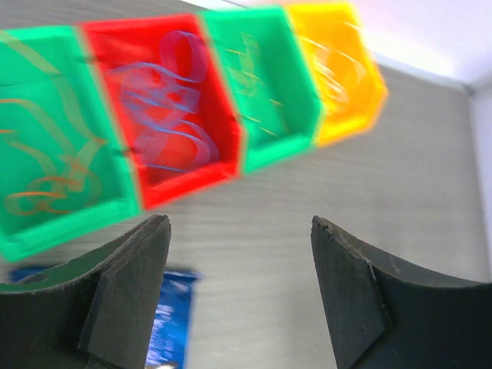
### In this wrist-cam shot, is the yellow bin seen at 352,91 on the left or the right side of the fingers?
The yellow bin seen at 352,91? right.

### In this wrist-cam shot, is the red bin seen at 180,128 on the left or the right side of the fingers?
The red bin seen at 180,128? left.

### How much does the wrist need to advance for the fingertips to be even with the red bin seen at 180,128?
Approximately 20.7 cm.

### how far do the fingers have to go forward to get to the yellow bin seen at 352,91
Roughly 32.1 cm.

